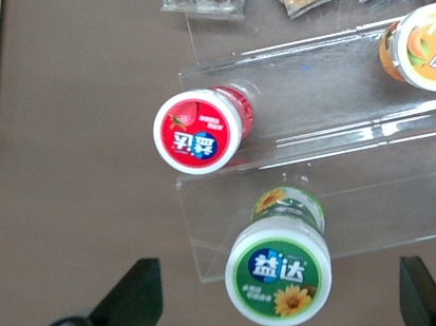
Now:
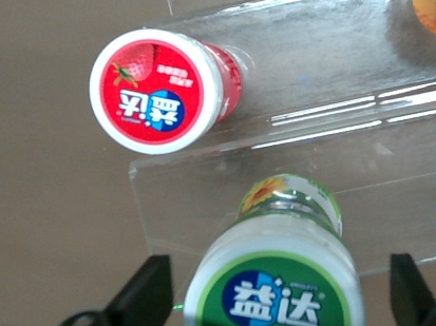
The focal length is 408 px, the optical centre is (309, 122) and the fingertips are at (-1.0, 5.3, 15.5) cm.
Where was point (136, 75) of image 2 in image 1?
[185, 122]
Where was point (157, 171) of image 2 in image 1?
[195, 184]
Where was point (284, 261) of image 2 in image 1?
[283, 243]
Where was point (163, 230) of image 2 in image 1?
[200, 225]
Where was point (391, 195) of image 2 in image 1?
[360, 199]
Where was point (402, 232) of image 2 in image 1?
[368, 225]
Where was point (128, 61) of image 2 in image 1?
[179, 113]
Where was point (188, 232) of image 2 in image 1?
[217, 226]
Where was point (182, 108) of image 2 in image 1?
[215, 143]
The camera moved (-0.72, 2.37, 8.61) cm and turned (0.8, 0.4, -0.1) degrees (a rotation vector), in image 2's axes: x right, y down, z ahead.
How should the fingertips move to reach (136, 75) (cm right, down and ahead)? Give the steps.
Match in image 1: (185, 122)
Lens distortion: small
Corrected for the turn = (185, 122) rotated by (-0.8, -0.4, 0.1) degrees = (182, 127)
Disparity in y = 127 − 75 = 52 px
Pixels from centre = 127 − 122 = 5 px
Depth = (focal length × move down − pixels from centre × move ahead) ÷ disparity = (408 × 2.37 − 5 × 8.61) ÷ 52 = (966.96 − 43.05) ÷ 52 = 923.91 ÷ 52 = 17.8 cm
Right of the camera = (x − centre x) × depth ÷ focal length = (136 − 309) × 17.8 ÷ 408 = -7.5 cm
Down from the camera = (y − centre y) × depth ÷ focal length = (75 − 122) × 17.8 ÷ 408 = -2.1 cm
Offset = (right, down, depth) − fingertips = (-7.5, -2.1, 17.8) − (-1.0, 5.3, 15.5) = (-6.5, -7.4, 2.3) cm
Would closing now pinch that exact spot? no
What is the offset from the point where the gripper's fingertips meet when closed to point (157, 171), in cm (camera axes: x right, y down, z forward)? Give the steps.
Match in image 1: (195, 184)
Lens distortion: small
Corrected for the turn = (195, 184) rotated by (-0.8, -0.4, 0.1) degrees = (192, 190)
Disparity in x = 192 − 157 = 35 px
Pixels from centre = 192 − 309 = -117 px
Depth = (focal length × move right − pixels from centre × move ahead) ÷ disparity = (408 × (-0.72) − (-117) × 8.61) ÷ 35 = (-293.76 − (-1007.37)) ÷ 35 = 713.61 ÷ 35 = 20.4 cm
Right of the camera = (x − centre x) × depth ÷ focal length = (157 − 309) × 20.4 ÷ 408 = -7.6 cm
Down from the camera = (y − centre y) × depth ÷ focal length = (171 − 122) × 20.4 ÷ 408 = 2.4 cm
Offset = (right, down, depth) − fingertips = (-7.6, 2.4, 20.4) − (-1.0, 5.3, 15.5) = (-6.6, -2.9, 4.9) cm
Would closing now pinch that exact spot? no
